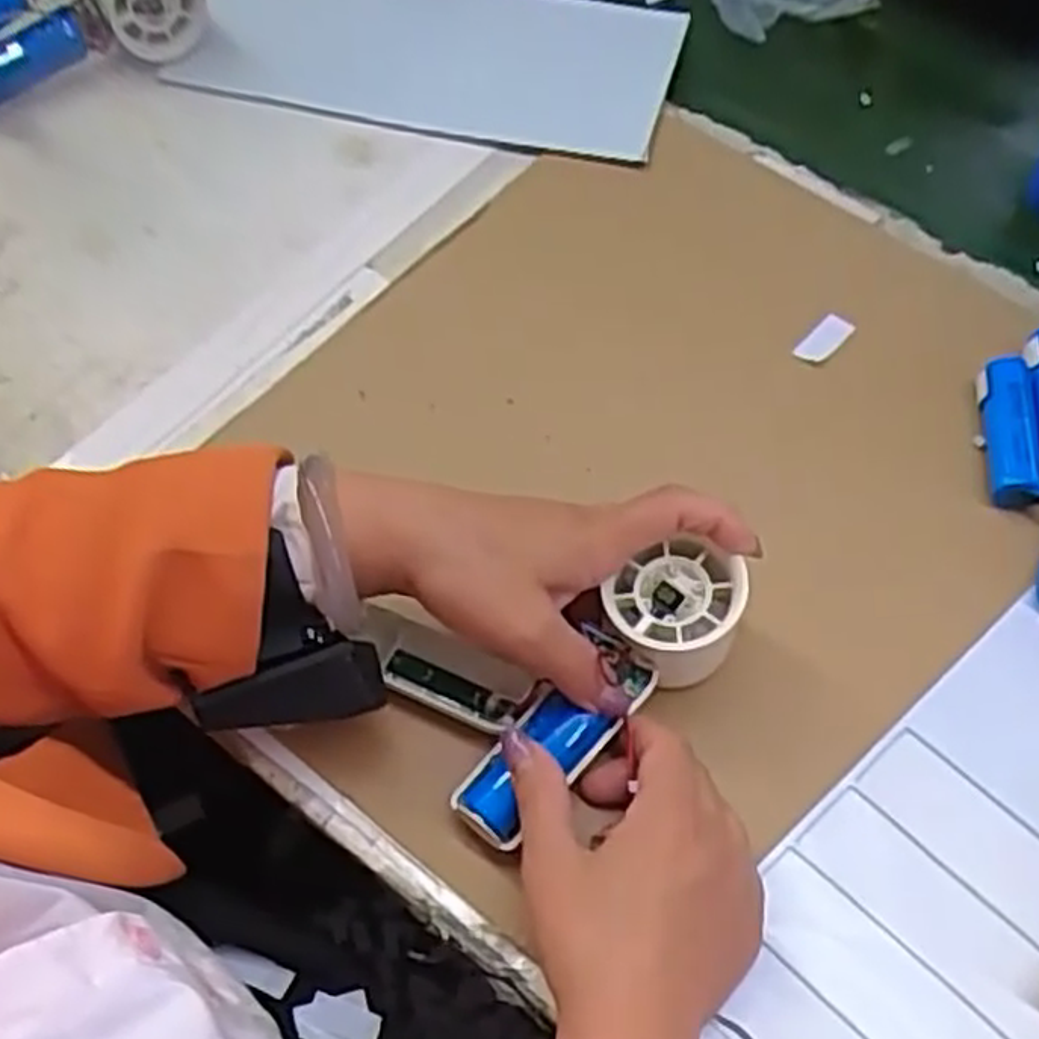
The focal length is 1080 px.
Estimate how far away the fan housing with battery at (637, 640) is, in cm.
44.5
